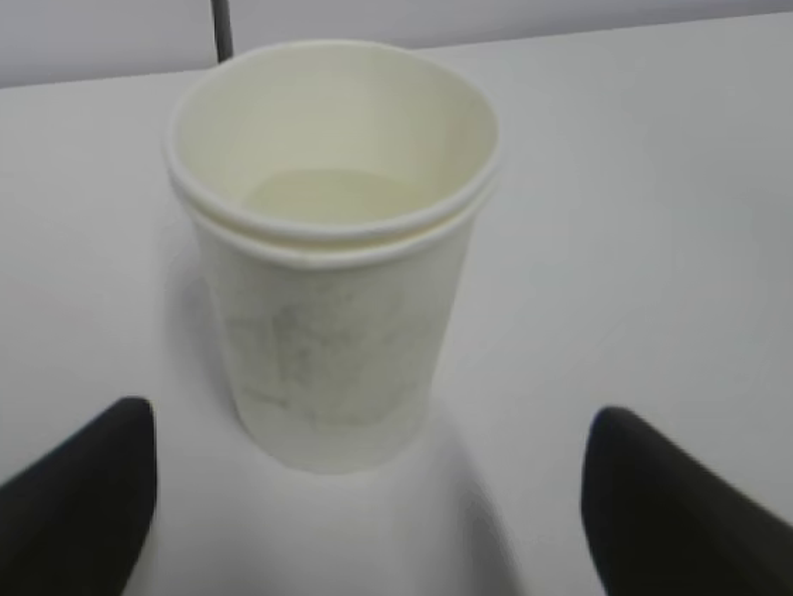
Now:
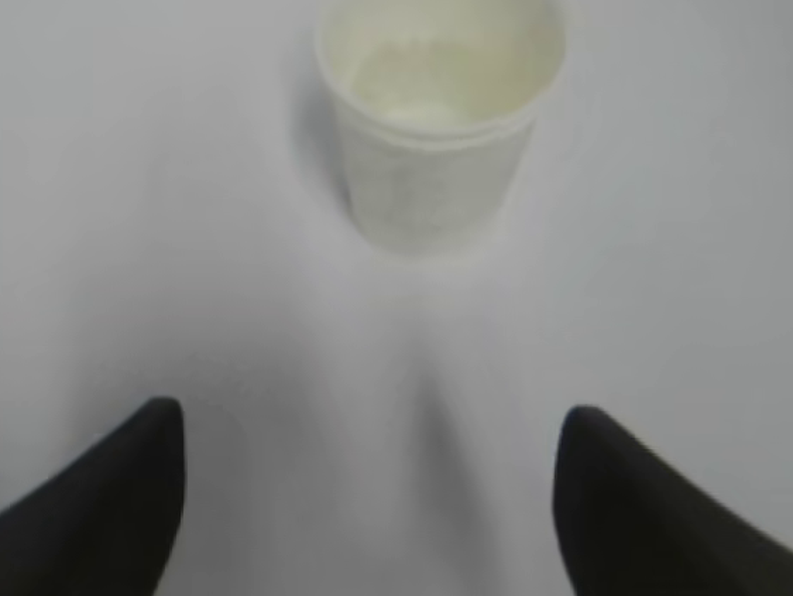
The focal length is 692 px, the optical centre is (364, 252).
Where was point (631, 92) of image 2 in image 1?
[581, 208]
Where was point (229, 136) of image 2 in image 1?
[99, 258]
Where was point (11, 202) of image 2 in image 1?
out of view
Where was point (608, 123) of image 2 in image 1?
[562, 238]
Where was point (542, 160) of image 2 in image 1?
[491, 276]
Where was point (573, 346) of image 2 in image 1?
[567, 506]
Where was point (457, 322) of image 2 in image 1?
[401, 479]
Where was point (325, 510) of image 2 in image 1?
out of view
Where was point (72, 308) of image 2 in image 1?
out of view
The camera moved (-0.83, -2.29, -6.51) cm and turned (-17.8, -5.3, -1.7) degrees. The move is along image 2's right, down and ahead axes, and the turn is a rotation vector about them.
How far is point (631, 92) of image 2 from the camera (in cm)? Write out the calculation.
Match in image 1: (581, 208)
Lens distortion: small
Without the rotation = (581, 208) rotated by (17.8, 5.3, 1.7) degrees = (678, -17)
Shift in y = -17 - 92 = -109 px
Pixels from centre = -17 - 252 = -269 px
Depth = (focal length × move down - pixels from centre × move ahead) / shift = (692 × (-2.29) - (-269) × (-6.51)) / (-109) = (-1584.68 - 1751.19) / (-109) = -3335.87 / (-109) = 30.6 cm
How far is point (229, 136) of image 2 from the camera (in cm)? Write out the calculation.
Match in image 1: (99, 258)
Lens distortion: small
Without the rotation = (99, 258) rotated by (17.8, 5.3, 1.7) degrees = (163, 32)
Shift in y = 32 - 136 = -104 px
Pixels from centre = 32 - 252 = -220 px
Depth = (focal length × move down - pixels from centre × move ahead) / shift = (692 × (-2.29) - (-220) × (-6.51)) / (-104) = (-1584.68 - 1432.2) / (-104) = -3016.88 / (-104) = 29.0 cm
